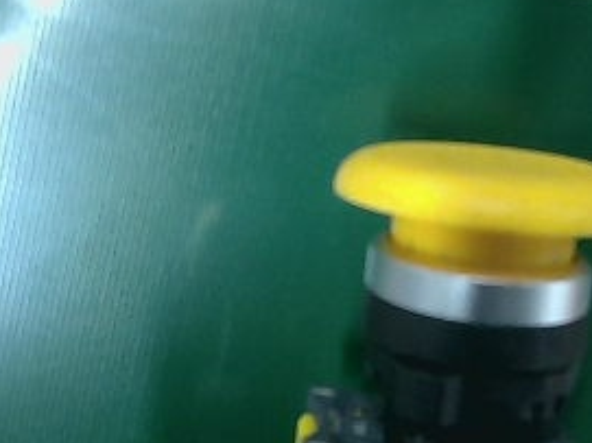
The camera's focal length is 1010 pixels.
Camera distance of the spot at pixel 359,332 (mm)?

162

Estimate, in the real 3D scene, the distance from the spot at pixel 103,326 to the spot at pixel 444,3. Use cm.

7

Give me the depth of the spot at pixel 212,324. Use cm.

16

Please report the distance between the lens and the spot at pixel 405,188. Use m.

0.13

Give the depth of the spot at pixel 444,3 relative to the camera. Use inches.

6

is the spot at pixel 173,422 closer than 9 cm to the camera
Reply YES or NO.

NO

